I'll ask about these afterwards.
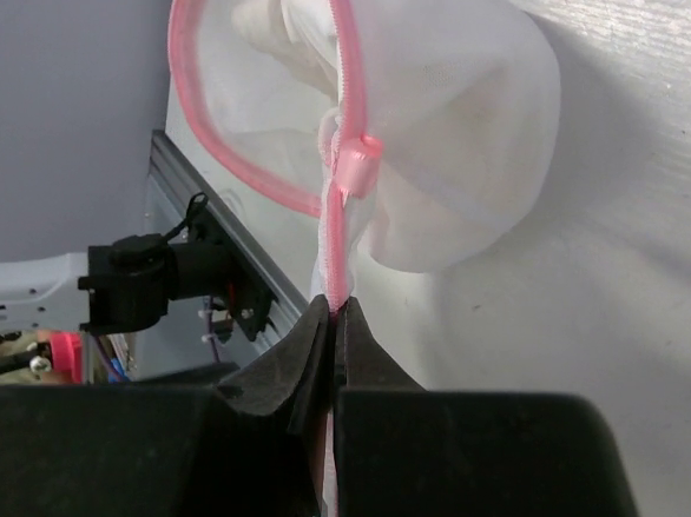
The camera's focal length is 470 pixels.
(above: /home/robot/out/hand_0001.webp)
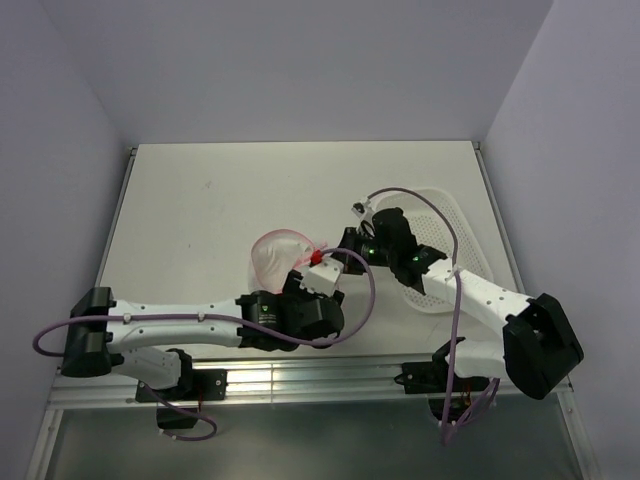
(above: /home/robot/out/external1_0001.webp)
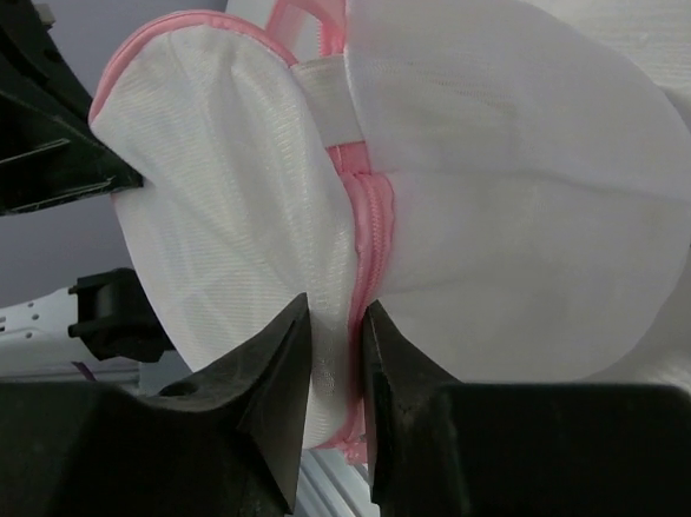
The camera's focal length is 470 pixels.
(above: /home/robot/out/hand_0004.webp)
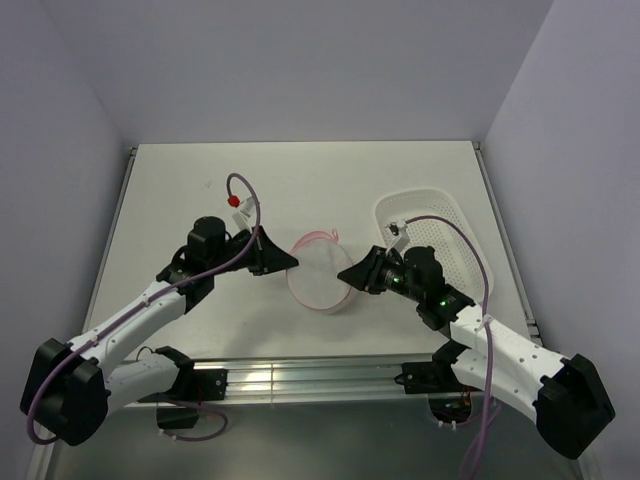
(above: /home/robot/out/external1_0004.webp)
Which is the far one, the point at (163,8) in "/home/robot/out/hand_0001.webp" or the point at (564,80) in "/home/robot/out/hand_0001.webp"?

the point at (163,8) in "/home/robot/out/hand_0001.webp"

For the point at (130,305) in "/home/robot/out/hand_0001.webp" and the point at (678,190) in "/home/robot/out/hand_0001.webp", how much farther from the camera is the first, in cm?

25.2 cm

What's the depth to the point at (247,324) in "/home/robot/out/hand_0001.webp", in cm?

50.0 cm

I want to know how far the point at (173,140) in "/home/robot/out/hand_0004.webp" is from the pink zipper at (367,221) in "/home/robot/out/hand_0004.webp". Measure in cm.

8.2 cm

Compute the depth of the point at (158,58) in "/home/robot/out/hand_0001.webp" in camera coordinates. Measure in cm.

64.5 cm

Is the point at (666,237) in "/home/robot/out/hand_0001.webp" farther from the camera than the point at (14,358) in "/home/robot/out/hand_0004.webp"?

no

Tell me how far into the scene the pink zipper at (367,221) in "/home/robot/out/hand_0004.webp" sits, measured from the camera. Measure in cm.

12.7 cm

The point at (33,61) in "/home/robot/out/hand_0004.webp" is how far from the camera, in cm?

20.6 cm

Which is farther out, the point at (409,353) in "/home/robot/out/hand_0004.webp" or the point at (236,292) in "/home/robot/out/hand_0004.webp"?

the point at (236,292) in "/home/robot/out/hand_0004.webp"

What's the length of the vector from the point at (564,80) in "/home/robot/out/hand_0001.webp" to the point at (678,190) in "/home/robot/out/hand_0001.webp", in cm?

7.3 cm

